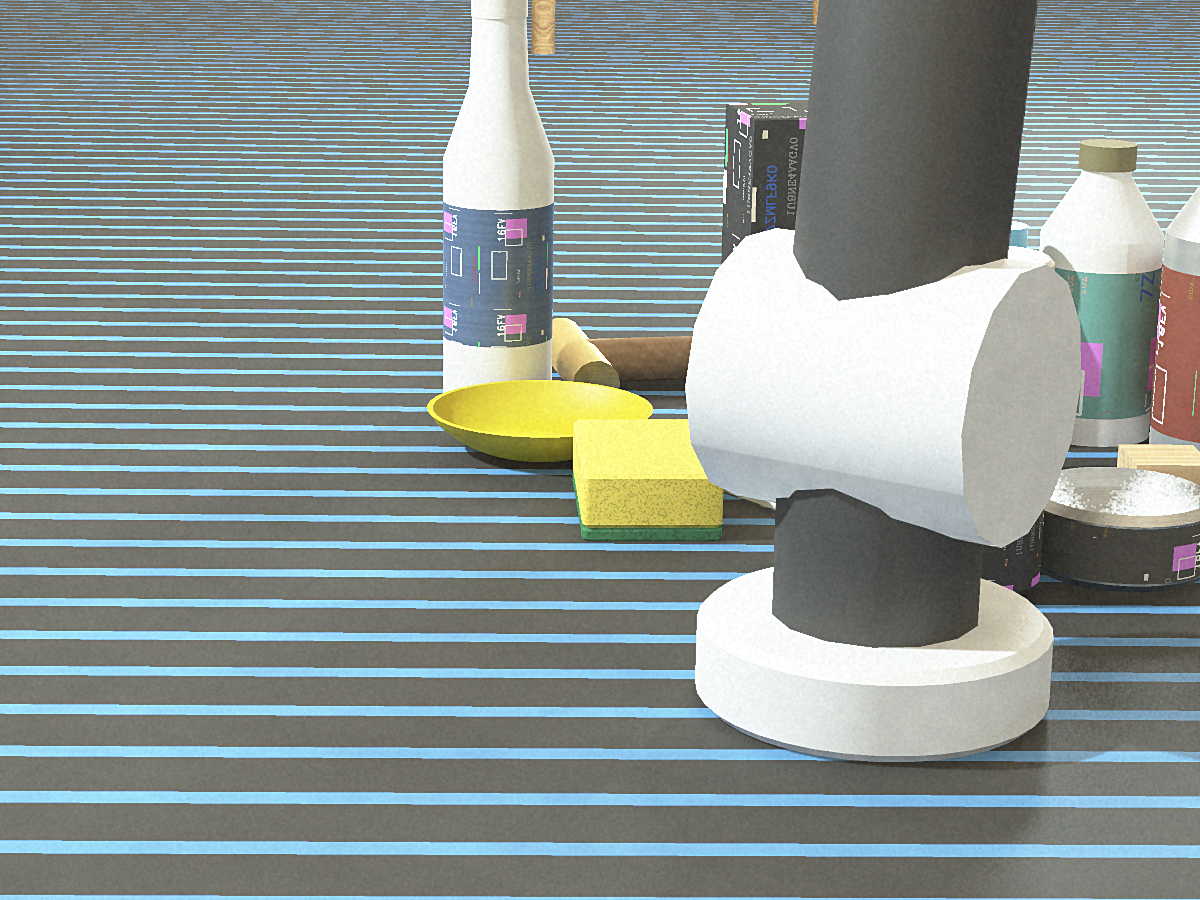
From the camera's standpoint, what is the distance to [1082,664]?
1003 mm

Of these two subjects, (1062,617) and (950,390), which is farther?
(1062,617)

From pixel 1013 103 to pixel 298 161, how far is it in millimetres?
1367

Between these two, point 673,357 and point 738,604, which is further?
point 673,357

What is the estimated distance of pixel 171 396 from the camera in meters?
1.391

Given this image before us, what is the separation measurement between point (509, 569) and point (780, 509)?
206 millimetres

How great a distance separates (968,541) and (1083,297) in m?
0.415

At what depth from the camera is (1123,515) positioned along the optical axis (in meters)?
1.082

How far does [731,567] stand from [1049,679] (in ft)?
0.687

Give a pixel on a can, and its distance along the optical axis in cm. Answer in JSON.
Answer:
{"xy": [1122, 530], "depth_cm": 108.0}

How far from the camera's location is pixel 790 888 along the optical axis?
0.800m

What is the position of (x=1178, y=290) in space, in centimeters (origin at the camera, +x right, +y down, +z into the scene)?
(29.4, -8.1, 126.7)

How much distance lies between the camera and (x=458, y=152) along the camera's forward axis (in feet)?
4.353

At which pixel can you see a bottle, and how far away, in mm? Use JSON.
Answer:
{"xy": [498, 214], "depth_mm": 1324}

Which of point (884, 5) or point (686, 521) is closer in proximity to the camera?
point (884, 5)

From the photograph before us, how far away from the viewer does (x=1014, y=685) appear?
2.983 feet

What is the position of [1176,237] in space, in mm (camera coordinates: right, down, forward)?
(292, -108, 1264)

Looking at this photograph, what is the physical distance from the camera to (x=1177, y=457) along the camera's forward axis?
1170 mm

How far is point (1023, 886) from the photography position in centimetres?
80.4
